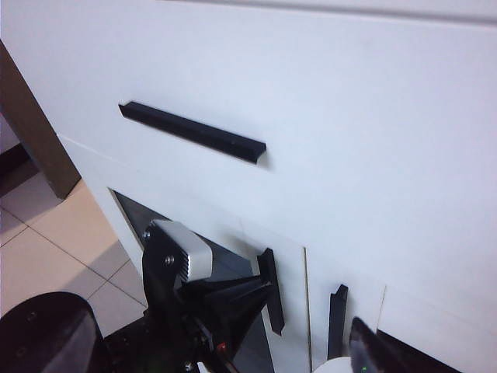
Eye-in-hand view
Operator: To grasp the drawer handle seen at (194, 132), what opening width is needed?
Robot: Around 0.6 inches
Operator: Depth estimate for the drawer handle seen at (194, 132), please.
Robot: Around 10.6 inches
